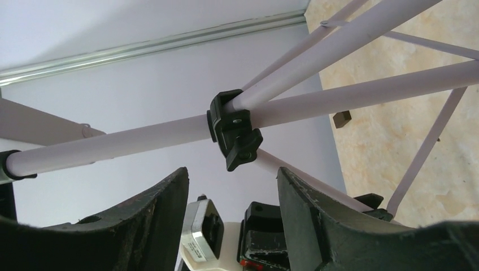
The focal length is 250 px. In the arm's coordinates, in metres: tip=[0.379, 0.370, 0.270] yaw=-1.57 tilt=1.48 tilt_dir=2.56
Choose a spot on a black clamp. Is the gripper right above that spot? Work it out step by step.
Black clamp: at (238, 138)
Going straight down, the gripper lands: right of the picture
Error right in the picture ≈ -0.014 m
Error up in the picture ≈ -0.021 m
Picture right, in the arm's axes = (cos(yaw), sin(yaw)) = (cos(-1.57), sin(-1.57)) = (0.001, -1.000)
Picture up, in the arm's axes = (-sin(yaw), cos(yaw)) = (1.000, 0.001)
Move = error right × picture right + error up × picture up = -0.014 × (0.001, -1.000) + (-0.021) × (1.000, 0.001) = (-0.021, 0.014) m
Goal = tip + move = (0.379, 0.370) + (-0.021, 0.014) = (0.358, 0.384) m
Distance to move = √((-0.021)² + 0.014²) = 0.025 m
Lined up (within 0.02 m)? 0.025 ≥ 0.02, so no
